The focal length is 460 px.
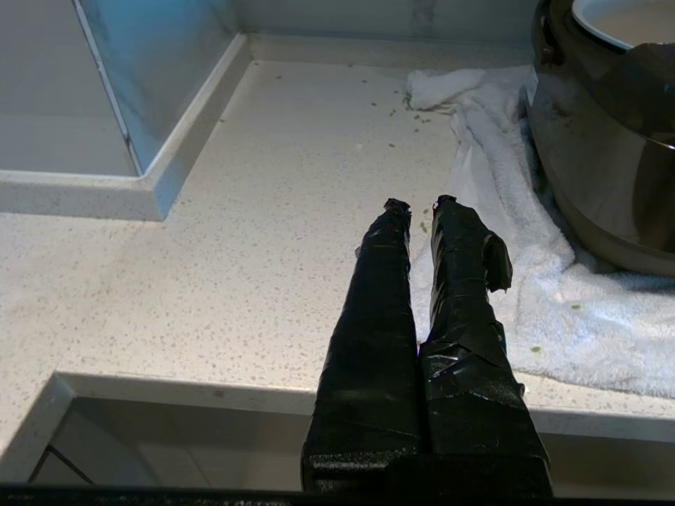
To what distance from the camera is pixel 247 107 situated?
633 mm

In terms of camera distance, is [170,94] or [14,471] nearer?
[14,471]

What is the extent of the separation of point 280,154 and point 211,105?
0.366ft

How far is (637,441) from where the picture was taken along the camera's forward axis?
1.117ft

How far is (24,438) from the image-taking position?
0.326 m

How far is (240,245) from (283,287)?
67 mm

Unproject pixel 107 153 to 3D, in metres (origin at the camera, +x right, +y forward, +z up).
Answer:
(-0.208, 0.430, 0.090)

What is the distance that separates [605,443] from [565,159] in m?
0.235

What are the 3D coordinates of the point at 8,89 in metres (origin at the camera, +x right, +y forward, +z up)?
(-0.270, 0.395, 0.134)

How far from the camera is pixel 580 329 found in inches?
14.02

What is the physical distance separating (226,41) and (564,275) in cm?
54.2

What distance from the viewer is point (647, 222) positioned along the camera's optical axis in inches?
12.91

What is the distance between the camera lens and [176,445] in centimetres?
40.7

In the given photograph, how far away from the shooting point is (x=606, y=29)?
0.480 meters

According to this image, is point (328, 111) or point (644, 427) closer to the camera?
point (644, 427)

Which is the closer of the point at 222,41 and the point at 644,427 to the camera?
the point at 644,427

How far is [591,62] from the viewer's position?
1.193ft

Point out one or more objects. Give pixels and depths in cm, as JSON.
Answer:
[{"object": "cooker", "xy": [669, 161], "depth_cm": 29.7}]
